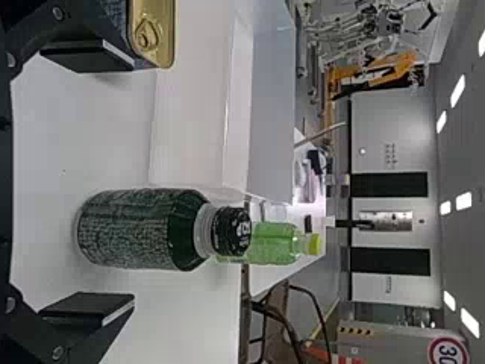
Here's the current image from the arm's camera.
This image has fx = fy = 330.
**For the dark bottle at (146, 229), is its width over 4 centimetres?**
yes

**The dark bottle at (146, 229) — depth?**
23.7 centimetres

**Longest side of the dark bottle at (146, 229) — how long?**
13.6 centimetres

